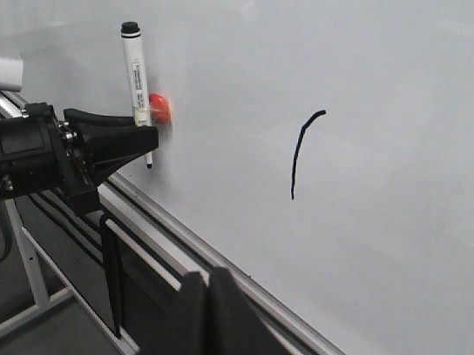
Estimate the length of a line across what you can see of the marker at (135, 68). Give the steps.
Physical size ≈ 8.5 cm
Endpoints: (129, 22), (143, 126)
Size in the image = √((143 - 129)² + (126 - 22)²) = 105 px
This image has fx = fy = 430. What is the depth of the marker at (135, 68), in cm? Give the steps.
Depth = focal length · physical size / size in the image = 430 · 8.5 / 105 = 34.8 cm
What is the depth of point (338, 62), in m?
0.242
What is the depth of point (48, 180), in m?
0.339
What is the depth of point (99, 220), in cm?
61.8
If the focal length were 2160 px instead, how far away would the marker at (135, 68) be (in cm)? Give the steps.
Depth = focal length · physical size / size in the image = 2160 · 8.5 / 105 = 174.9 cm
